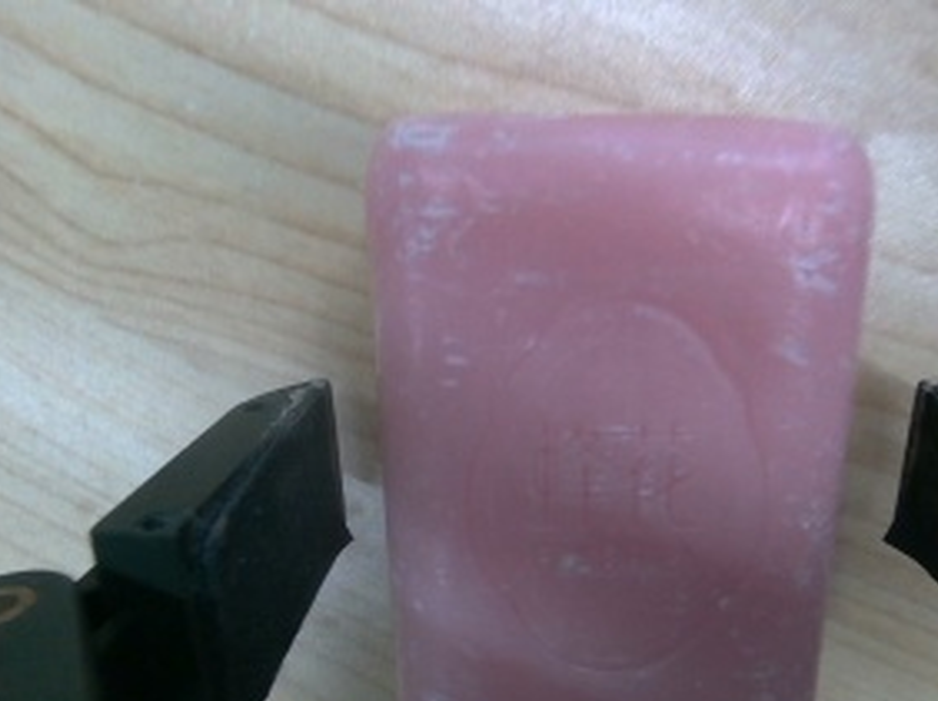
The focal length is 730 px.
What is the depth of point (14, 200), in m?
0.095
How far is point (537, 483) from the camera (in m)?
0.072
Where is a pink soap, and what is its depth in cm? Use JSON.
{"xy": [620, 257], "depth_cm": 6.5}
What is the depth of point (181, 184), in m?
0.095
